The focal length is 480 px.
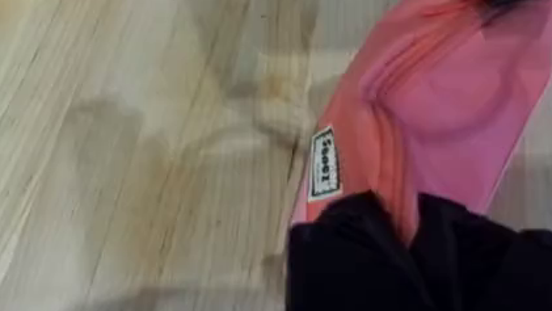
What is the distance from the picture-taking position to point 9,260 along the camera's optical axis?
0.830ft

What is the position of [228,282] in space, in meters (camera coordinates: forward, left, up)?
(0.250, 0.025, -0.067)

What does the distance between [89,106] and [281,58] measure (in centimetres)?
12.1

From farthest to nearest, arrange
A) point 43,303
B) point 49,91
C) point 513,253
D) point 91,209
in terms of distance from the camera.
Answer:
point 49,91 → point 91,209 → point 43,303 → point 513,253

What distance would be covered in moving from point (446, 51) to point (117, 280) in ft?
0.653

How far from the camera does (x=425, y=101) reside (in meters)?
0.215

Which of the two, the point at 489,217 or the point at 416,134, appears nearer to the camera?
the point at 416,134

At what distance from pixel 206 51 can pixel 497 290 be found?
0.783 ft

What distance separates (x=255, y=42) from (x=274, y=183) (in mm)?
97

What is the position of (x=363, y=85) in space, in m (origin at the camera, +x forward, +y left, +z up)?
(0.208, -0.038, 0.030)

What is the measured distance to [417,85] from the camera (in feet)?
0.704

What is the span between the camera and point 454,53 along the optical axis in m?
0.219

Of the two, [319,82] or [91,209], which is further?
[319,82]

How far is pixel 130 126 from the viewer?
0.285m

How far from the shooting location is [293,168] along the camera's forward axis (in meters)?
0.277

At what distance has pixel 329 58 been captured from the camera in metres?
0.307

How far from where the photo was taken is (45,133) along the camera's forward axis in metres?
0.282

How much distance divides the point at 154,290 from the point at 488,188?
0.177 m

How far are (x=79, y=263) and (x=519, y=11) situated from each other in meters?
0.256

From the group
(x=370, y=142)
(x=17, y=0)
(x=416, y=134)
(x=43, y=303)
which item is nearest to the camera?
(x=370, y=142)

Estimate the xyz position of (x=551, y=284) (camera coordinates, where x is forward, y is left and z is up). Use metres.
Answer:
(0.113, -0.066, -0.031)

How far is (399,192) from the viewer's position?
6.46 inches

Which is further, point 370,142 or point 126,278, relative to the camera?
point 126,278
